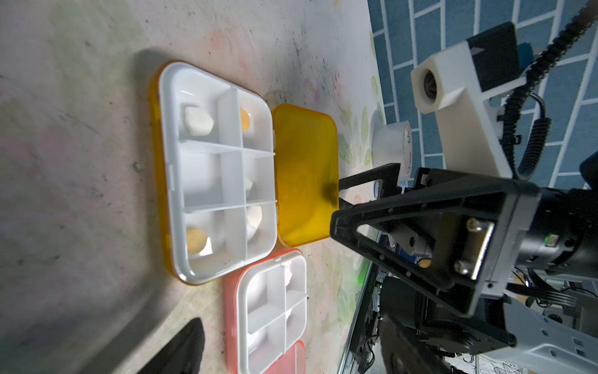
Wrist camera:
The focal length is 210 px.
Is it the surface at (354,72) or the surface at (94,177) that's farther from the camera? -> The surface at (354,72)
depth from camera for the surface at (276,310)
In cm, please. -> 13.5 centimeters
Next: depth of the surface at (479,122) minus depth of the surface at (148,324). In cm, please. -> 3.0 centimeters
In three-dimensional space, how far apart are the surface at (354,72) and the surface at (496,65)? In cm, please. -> 17.8 centimeters
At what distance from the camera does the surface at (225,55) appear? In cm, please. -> 11.9 centimeters
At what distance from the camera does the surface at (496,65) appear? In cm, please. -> 11.5 centimeters
